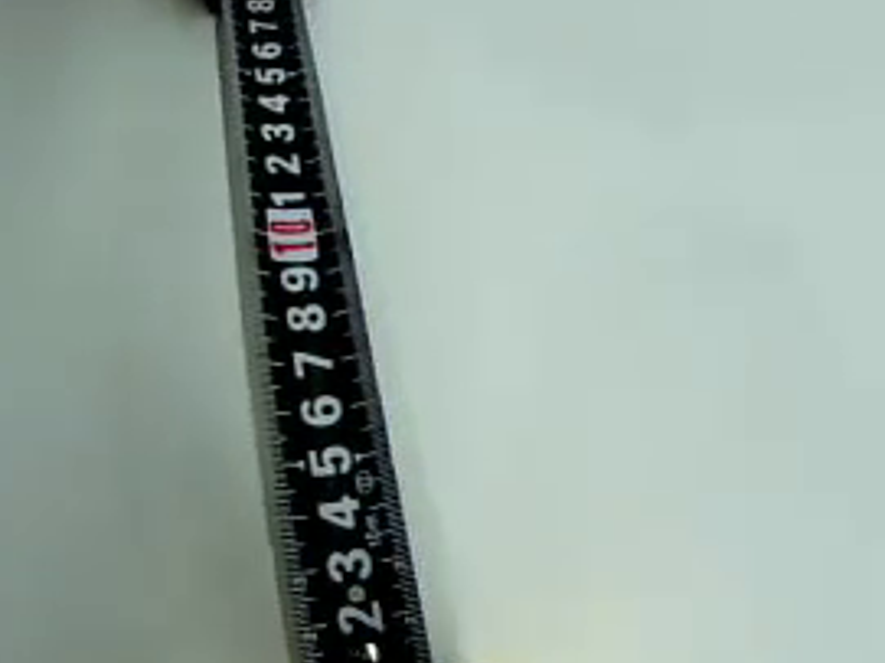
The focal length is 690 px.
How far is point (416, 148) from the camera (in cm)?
16.5
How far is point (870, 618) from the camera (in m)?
0.122
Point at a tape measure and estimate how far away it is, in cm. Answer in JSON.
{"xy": [337, 530], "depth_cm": 12.4}
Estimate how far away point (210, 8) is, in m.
0.184
